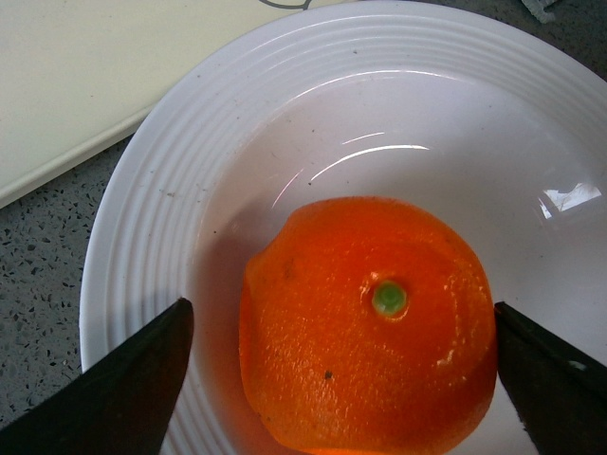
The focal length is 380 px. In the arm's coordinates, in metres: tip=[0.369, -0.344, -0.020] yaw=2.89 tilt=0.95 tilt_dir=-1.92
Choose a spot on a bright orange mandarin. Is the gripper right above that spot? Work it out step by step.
Bright orange mandarin: pixel (370, 360)
Going straight down, the gripper lands at: (336, 312)
Offset right in the image ≈ 0.003 m
Offset up in the image ≈ -0.014 m
Image right, in the arm's axes = (cos(yaw), sin(yaw)) = (cos(2.89), sin(2.89)) = (-0.969, 0.249)
Image up, in the arm's axes = (-sin(yaw), cos(yaw)) = (-0.249, -0.969)
Move = offset right × image right + offset up × image up = 0.003 × (-0.969, 0.249) + (-0.014) × (-0.249, -0.969) = (0.001, 0.014) m
Target = tip + move = (0.369, -0.344) + (0.001, 0.014) = (0.370, -0.330) m
Length of the move = √(0.001² + 0.014²) = 0.014 m
Lined up (within 0.02 m)? 0.014 < 0.02, so yes
